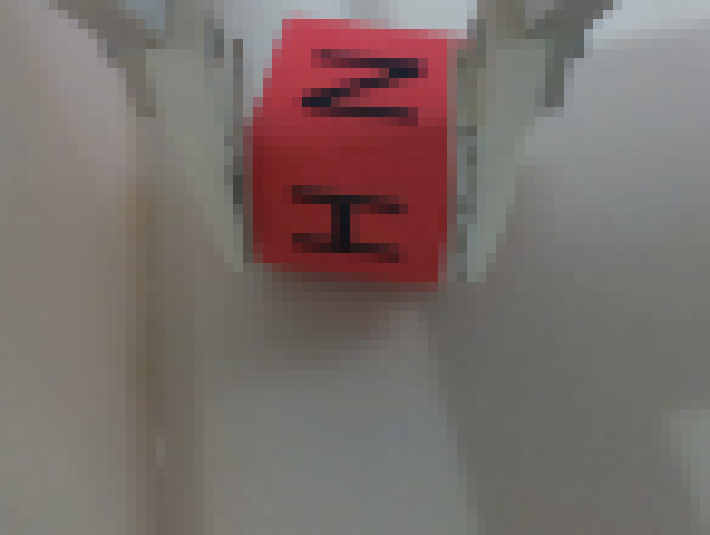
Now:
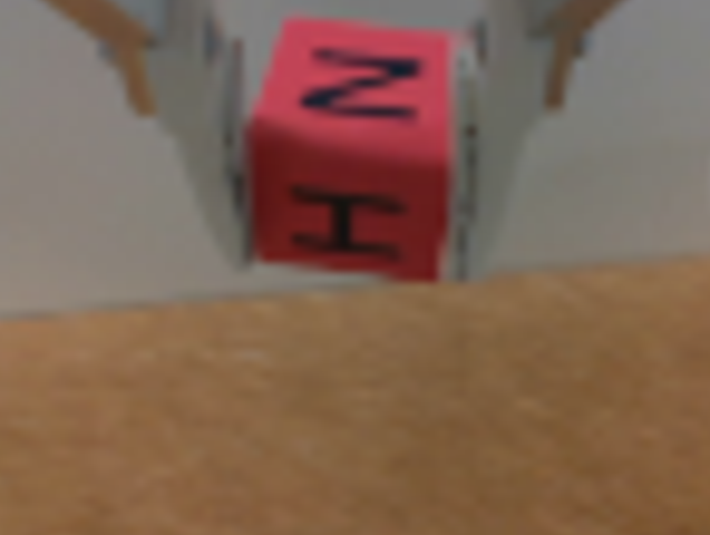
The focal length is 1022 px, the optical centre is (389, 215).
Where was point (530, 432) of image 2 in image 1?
out of view
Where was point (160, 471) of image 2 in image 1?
out of view
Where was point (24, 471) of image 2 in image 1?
out of view
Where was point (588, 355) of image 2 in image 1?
out of view
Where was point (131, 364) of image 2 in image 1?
out of view
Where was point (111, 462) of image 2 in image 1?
out of view
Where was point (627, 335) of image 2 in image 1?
out of view
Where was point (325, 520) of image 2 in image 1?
out of view
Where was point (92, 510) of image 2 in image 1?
out of view
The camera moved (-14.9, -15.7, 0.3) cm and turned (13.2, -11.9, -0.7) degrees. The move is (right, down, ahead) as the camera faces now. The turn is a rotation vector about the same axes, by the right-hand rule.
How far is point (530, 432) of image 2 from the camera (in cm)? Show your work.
Same point in image 1: out of view, so can't triangulate
Estimated depth ≈ 38.8 cm
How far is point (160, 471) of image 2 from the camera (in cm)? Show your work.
Same point in image 1: out of view, so can't triangulate
Estimated depth ≈ 39.1 cm
